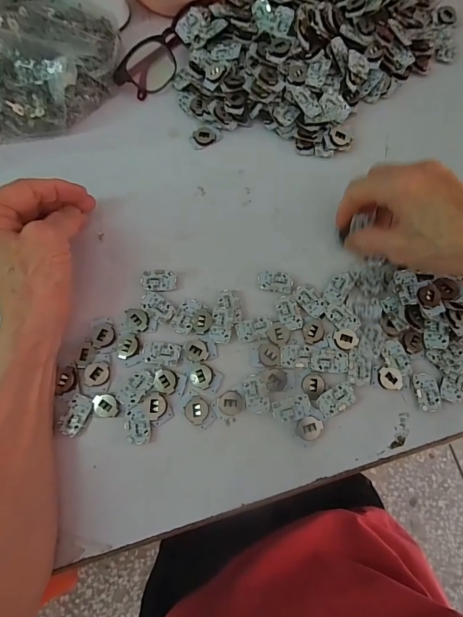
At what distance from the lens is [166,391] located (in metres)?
0.268

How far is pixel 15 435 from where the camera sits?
9.36 inches

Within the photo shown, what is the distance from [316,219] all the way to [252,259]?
69 mm

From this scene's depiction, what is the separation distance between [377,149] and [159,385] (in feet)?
0.962

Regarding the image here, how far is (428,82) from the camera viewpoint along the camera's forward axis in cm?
34.4

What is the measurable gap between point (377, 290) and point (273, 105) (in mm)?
200

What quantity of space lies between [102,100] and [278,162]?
0.614ft

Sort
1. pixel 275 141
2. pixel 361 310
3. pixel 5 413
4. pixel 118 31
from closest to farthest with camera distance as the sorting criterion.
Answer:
1. pixel 5 413
2. pixel 361 310
3. pixel 275 141
4. pixel 118 31

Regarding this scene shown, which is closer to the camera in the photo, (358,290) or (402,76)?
(358,290)

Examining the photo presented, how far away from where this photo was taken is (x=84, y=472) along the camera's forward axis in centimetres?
26.1

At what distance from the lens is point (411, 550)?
1.117ft

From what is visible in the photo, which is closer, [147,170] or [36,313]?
[36,313]

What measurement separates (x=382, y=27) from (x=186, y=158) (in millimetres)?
229

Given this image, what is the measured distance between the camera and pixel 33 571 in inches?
8.82

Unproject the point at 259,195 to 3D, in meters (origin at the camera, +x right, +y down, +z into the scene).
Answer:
(0.028, -0.103, 0.319)

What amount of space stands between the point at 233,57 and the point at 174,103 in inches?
2.81

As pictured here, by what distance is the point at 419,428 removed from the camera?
243mm

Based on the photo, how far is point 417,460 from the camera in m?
0.929

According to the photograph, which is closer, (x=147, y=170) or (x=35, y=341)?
(x=35, y=341)

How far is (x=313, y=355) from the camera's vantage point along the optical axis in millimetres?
264

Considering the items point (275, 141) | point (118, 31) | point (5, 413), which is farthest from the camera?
point (118, 31)

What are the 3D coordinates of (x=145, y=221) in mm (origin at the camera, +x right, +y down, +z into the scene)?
(-74, -77, 320)

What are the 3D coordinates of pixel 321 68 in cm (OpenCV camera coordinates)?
(8.5, -22.1, 32.0)
